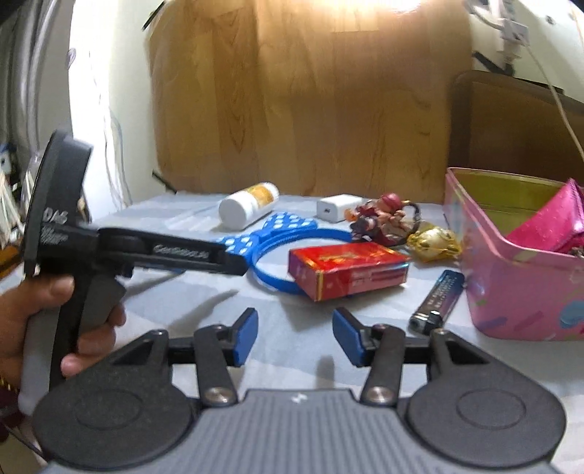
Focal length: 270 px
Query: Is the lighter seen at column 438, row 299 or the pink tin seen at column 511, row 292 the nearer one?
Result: the pink tin
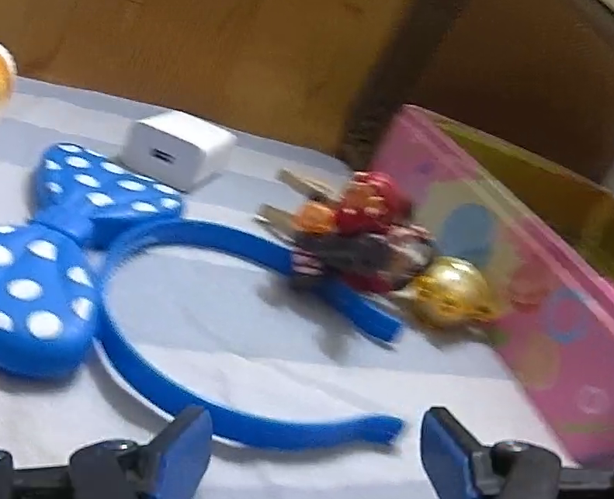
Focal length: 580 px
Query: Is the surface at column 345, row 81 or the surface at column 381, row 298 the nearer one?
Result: the surface at column 381, row 298
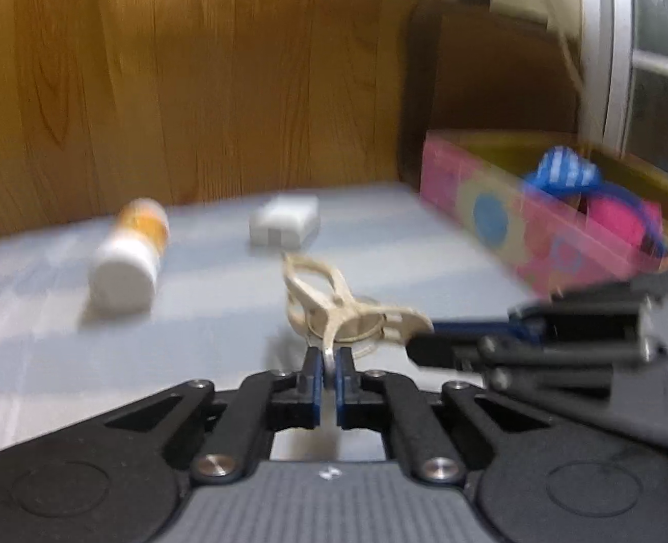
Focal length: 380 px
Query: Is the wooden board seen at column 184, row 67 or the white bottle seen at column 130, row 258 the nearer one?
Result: the white bottle
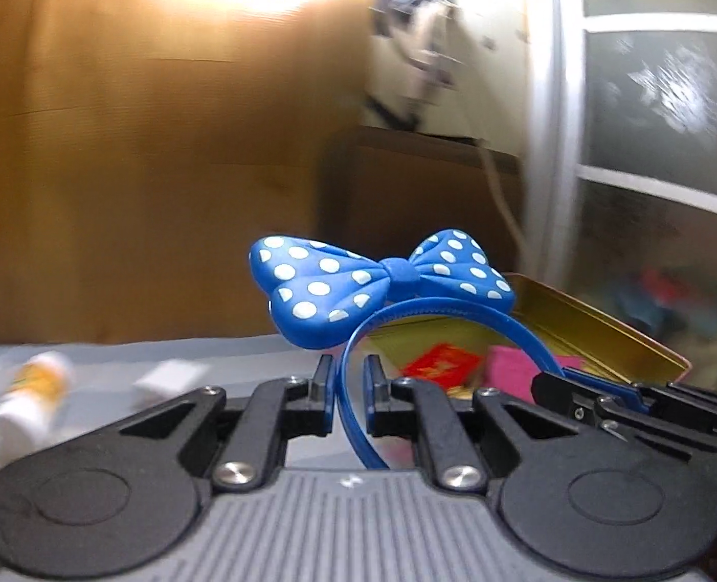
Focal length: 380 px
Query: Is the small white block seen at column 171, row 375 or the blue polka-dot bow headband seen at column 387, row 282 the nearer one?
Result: the blue polka-dot bow headband
